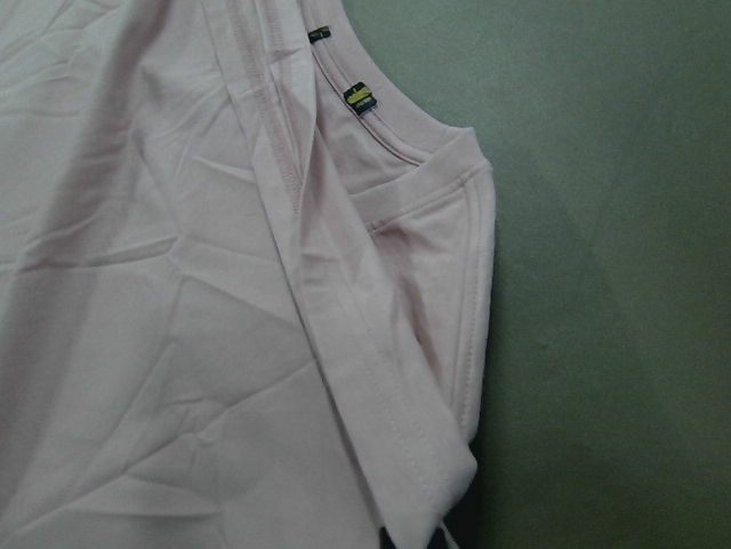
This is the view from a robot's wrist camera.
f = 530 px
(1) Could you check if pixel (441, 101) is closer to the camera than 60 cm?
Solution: Yep
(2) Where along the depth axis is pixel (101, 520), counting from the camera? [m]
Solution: 0.229 m
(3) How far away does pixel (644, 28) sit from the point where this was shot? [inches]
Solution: 9.6 in
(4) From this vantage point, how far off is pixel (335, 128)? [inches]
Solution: 10.3 in
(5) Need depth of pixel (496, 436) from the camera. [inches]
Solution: 8.1 in
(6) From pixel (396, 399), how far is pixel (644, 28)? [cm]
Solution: 20.5 cm
